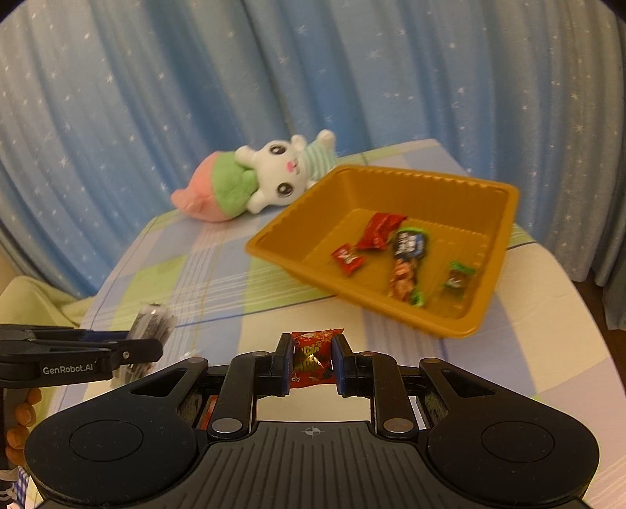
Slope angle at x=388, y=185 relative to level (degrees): 77
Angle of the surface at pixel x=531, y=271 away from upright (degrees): 90
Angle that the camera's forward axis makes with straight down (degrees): 52
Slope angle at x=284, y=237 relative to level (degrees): 75
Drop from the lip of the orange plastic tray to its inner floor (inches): 2.6
